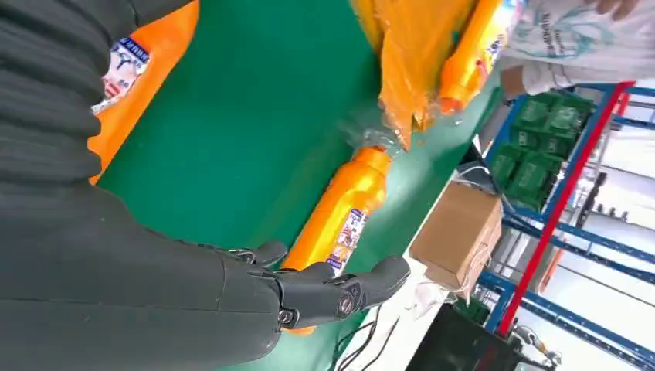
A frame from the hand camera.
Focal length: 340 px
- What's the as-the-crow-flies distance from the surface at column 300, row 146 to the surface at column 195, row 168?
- approx 5.3 inches
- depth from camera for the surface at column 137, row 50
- Roughly 7.9 inches.
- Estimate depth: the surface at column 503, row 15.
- Roughly 19.4 inches from the viewpoint.
